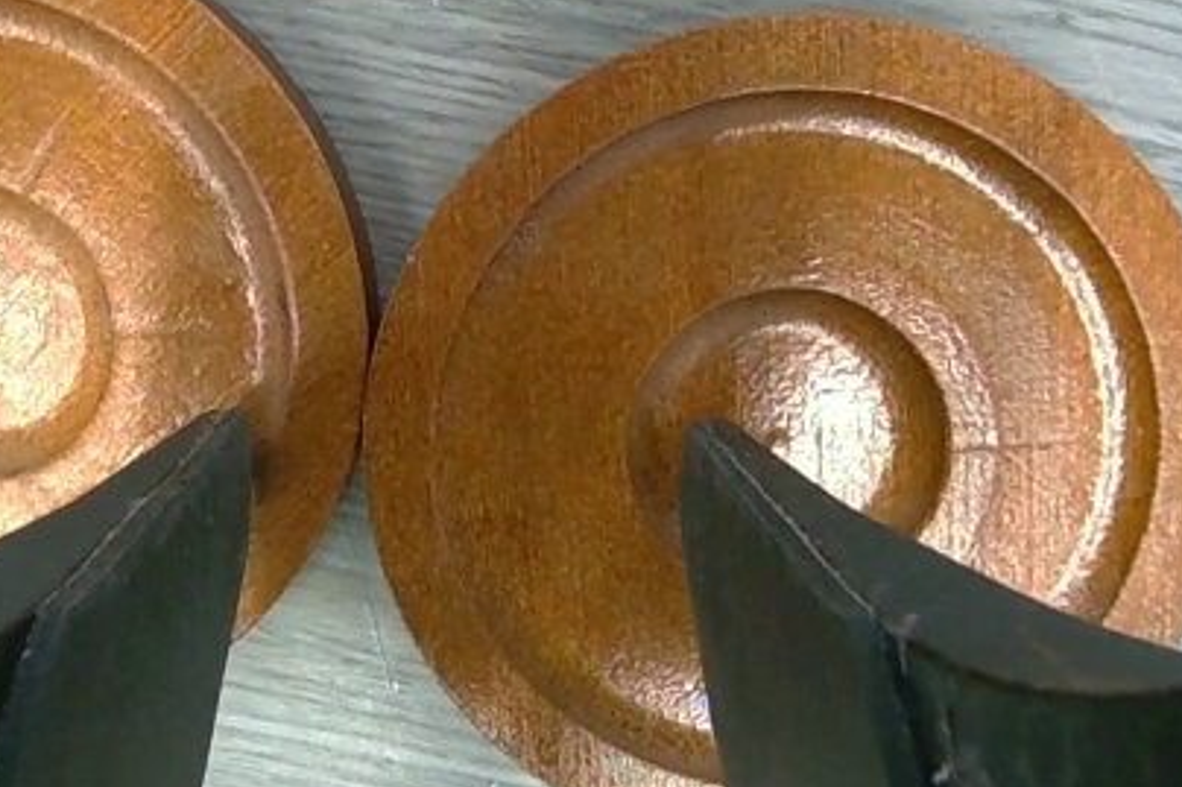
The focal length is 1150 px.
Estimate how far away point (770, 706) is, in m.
0.104
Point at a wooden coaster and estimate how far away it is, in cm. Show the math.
Pixel: (855, 241)
Edges: (393, 583), (1176, 219)
Size in the image = √((1176 − 393)² + (583 − 219)²) = 863 px
Actual size ≈ 10.7 cm
Depth = focal length × actual size / size in the image = 1150 × 10.7 / 863 = 14.3 cm
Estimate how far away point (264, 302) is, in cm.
14.8
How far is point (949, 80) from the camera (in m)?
0.138
